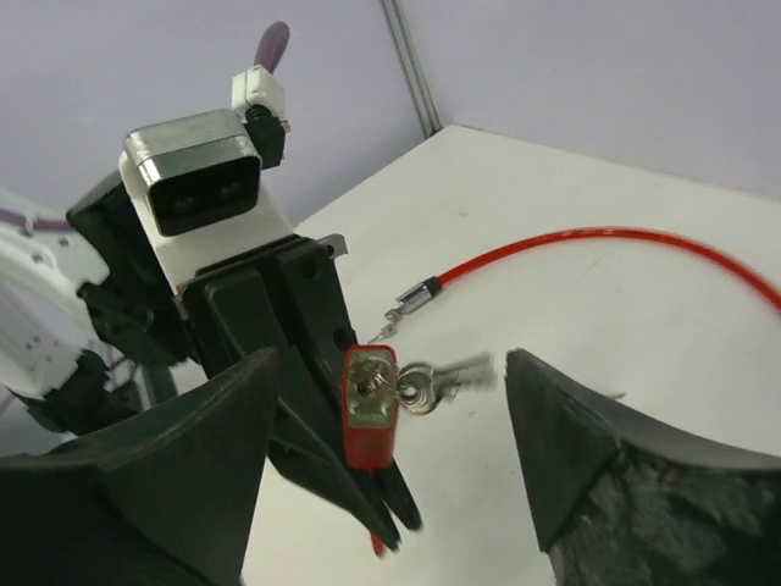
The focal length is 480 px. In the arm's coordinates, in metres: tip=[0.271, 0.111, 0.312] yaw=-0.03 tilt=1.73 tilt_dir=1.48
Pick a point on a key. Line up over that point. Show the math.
Key: pixel (427, 385)
Where the gripper would land: (404, 380)
Error right in the image ≈ 0.006 m
Error up in the image ≈ 0.001 m
Image right, in the arm's axes = (cos(yaw), sin(yaw)) = (cos(-0.03), sin(-0.03)) = (1.000, -0.030)
Image up, in the arm's axes = (-sin(yaw), cos(yaw)) = (0.030, 1.000)
Move = error right × image right + error up × image up = 0.006 × (1.000, -0.030) + 0.001 × (0.030, 1.000) = (0.006, 0.001) m
New position = tip + move = (0.271, 0.111) + (0.006, 0.001) = (0.277, 0.112) m
Distance to move = √(0.006² + 0.001²) = 0.006 m
Lined up to begin with (within 0.02 m)? 0.006 < 0.02, so yes
